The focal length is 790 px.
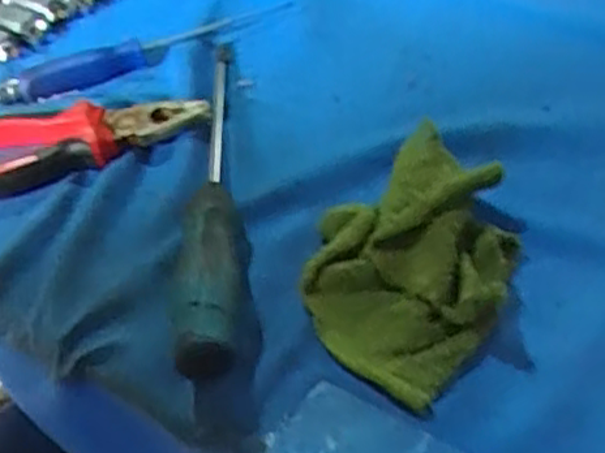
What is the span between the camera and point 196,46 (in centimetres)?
52.7

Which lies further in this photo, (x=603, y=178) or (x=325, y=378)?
(x=603, y=178)

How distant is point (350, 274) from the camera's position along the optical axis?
1.192 feet

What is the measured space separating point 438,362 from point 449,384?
0.010m

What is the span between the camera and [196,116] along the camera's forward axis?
0.449m

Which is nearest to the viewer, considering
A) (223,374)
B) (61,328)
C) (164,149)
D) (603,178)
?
(223,374)

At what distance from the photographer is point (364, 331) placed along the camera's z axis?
0.348 m

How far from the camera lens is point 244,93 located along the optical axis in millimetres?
473

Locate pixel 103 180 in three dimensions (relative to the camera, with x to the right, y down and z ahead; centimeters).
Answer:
(-10.8, -2.5, 43.0)

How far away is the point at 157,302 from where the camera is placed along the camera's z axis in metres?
0.357

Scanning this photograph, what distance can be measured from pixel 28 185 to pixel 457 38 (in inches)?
10.99

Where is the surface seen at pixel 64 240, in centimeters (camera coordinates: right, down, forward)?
(-12.2, 0.7, 40.7)

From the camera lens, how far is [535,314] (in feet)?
1.139

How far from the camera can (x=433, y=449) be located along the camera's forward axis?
31.0 centimetres

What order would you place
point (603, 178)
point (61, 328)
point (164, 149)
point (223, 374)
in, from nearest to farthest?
point (223, 374) → point (61, 328) → point (603, 178) → point (164, 149)

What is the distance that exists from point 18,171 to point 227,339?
182 mm

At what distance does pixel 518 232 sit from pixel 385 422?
11.6 centimetres

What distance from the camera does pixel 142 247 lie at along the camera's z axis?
0.382m

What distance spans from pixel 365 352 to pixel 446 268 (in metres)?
0.054

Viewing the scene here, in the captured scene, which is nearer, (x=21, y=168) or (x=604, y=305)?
(x=604, y=305)

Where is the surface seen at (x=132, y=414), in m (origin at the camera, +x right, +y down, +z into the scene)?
(-0.077, 0.085, 0.358)

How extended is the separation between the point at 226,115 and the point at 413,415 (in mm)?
217
